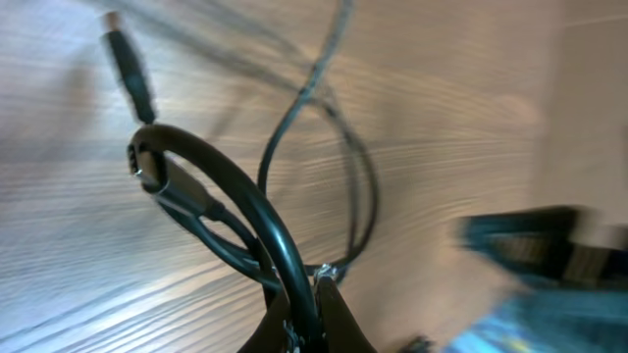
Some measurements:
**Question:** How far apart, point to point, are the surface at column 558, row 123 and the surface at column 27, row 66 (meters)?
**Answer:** 0.825

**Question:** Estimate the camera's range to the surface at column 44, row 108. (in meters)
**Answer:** 0.163

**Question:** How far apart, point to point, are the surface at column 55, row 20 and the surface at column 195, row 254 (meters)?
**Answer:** 0.159

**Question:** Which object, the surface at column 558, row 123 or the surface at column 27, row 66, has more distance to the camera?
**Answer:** surface at column 558, row 123

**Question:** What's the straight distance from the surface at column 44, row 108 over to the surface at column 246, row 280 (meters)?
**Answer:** 0.176

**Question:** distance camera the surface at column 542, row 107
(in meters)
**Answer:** 0.643

